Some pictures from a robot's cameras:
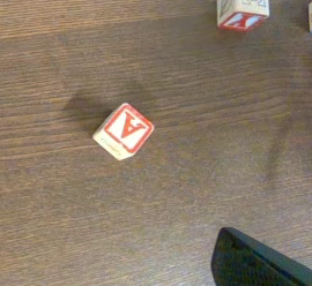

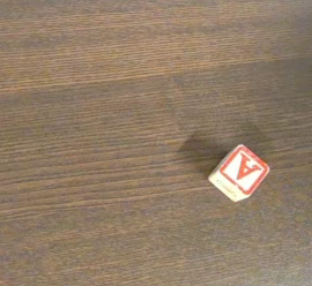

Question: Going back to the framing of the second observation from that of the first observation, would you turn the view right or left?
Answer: left

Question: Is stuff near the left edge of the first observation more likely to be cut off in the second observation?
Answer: no

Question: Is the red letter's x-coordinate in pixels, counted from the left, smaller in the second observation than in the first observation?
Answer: no

